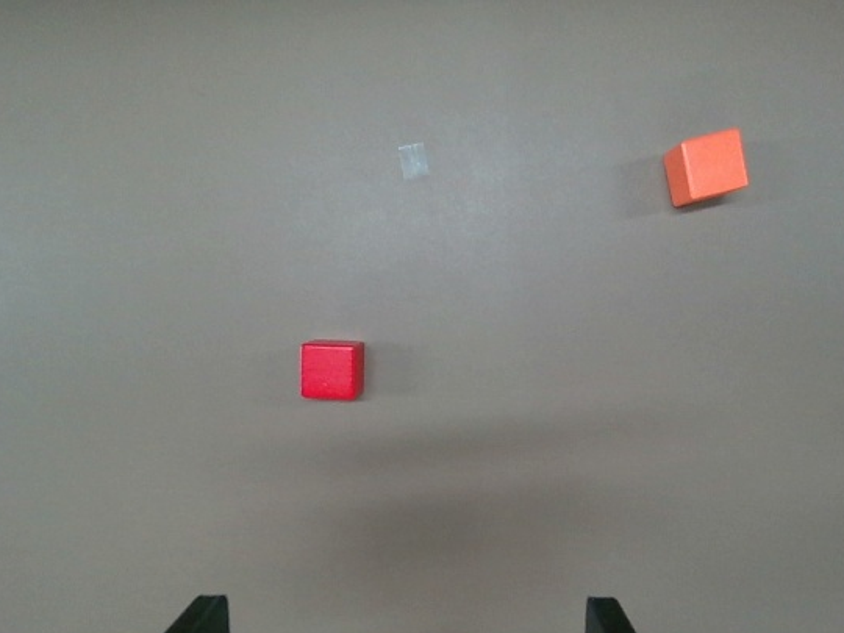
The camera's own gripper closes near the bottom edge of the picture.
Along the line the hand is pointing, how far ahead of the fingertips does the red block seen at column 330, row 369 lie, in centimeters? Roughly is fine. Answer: 38cm
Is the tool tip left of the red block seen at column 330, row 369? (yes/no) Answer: no
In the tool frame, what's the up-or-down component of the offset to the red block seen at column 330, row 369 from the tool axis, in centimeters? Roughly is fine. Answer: 4cm up
